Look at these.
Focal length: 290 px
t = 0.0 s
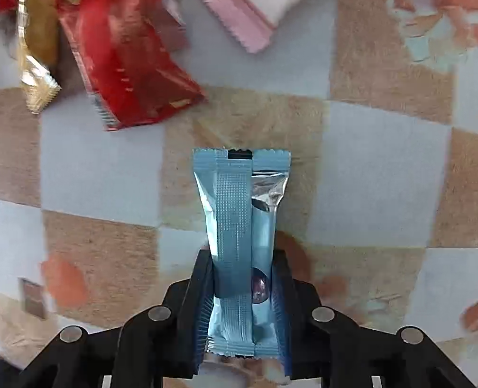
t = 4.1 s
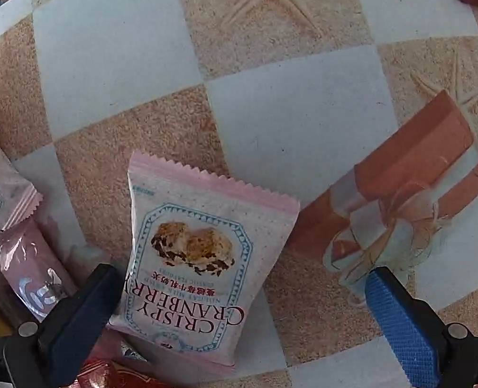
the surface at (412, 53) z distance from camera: 95 mm
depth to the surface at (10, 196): 103 mm
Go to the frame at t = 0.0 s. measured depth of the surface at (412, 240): 137 mm
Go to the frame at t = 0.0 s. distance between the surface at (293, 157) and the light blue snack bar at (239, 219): 42 mm
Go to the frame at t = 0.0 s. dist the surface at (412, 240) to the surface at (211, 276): 108 mm
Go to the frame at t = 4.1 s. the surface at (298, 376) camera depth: 128 mm
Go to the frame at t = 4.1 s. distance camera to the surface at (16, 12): 94 mm
